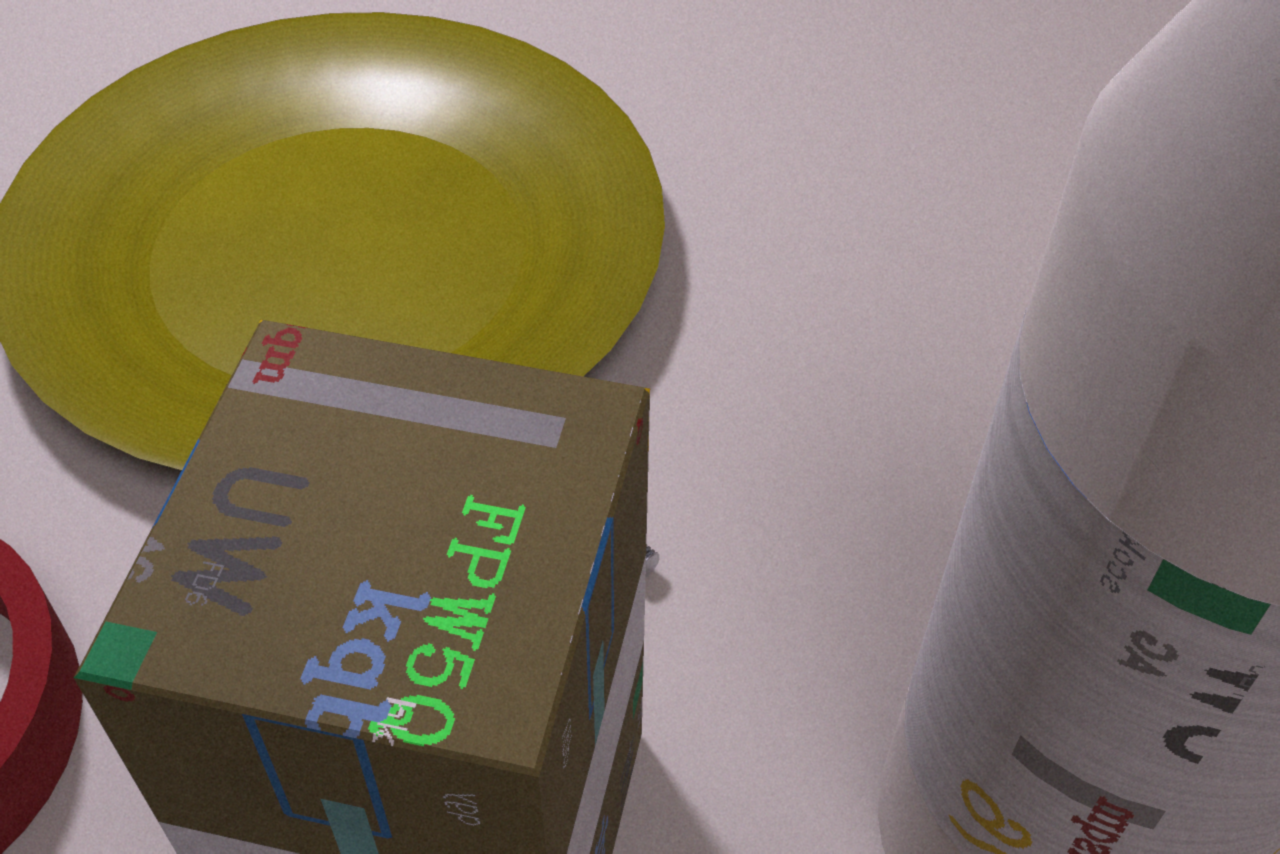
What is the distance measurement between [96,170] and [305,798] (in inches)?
10.85

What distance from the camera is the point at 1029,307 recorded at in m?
0.212

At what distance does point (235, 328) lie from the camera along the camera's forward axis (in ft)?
1.354

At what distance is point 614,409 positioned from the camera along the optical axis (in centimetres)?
24.0

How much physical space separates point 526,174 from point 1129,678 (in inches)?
11.11

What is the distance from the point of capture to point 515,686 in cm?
20.8

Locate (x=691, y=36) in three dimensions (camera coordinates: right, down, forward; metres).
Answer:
(0.018, -0.133, 0.504)

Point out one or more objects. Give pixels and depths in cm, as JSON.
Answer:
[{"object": "box", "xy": [388, 609], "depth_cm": 21.6}]

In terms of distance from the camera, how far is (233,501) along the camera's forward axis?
228mm

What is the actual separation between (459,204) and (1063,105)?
20.0cm

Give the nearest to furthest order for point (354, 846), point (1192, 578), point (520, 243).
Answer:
point (1192, 578)
point (354, 846)
point (520, 243)

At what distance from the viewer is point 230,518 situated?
0.226 m

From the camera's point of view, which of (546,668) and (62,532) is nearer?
(546,668)

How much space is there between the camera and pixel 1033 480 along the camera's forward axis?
0.688 ft

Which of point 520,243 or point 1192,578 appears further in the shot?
point 520,243

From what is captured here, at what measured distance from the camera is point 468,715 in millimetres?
205

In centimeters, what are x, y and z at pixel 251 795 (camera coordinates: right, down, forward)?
(-6.0, 5.7, 22.9)

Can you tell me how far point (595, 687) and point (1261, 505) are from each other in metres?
0.110
